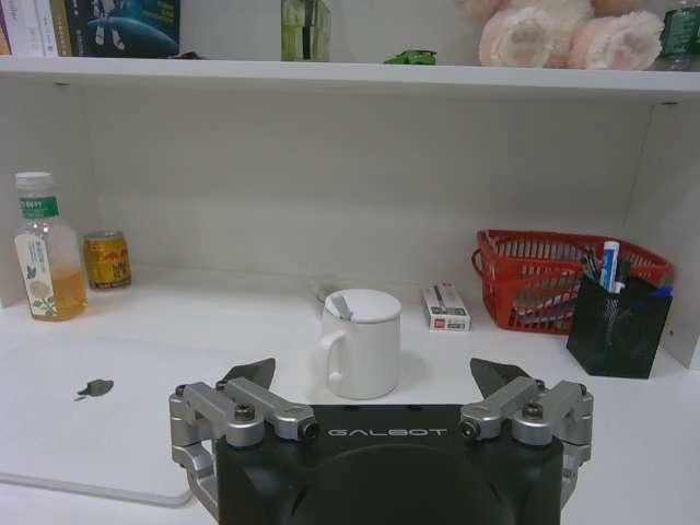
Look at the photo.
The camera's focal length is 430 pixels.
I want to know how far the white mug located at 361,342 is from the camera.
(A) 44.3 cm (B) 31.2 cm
A
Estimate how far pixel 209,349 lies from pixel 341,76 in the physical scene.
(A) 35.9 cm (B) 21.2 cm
A
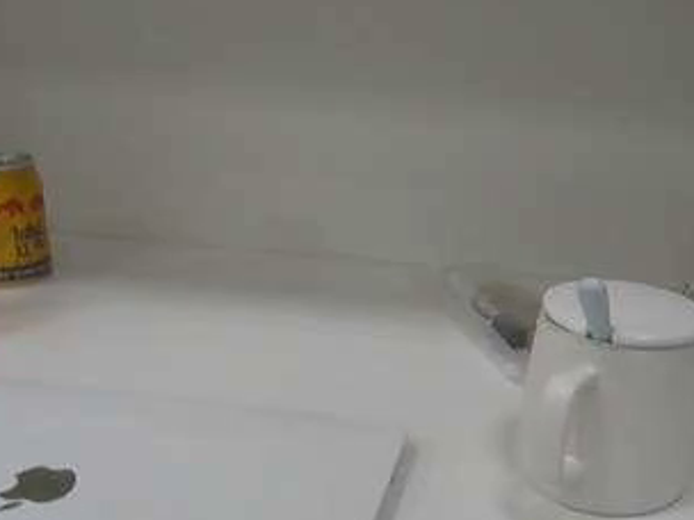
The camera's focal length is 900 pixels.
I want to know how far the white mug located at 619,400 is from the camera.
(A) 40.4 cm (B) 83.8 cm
A
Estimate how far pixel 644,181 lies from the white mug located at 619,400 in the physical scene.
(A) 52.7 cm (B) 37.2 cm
B
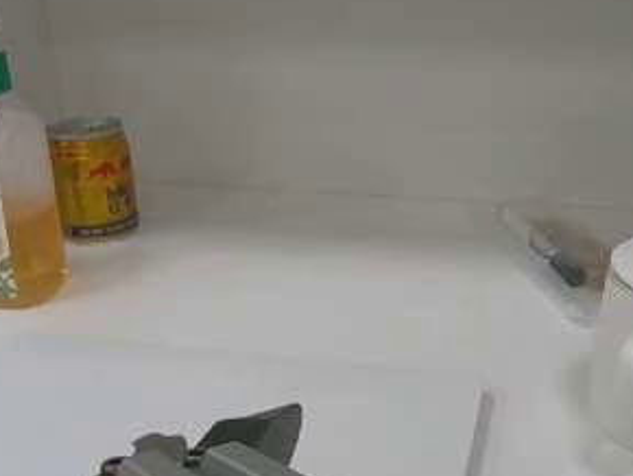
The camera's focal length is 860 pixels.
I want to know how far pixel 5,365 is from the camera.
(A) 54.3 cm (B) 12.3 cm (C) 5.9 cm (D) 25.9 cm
A
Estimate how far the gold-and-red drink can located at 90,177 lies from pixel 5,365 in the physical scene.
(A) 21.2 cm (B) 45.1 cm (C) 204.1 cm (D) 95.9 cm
A
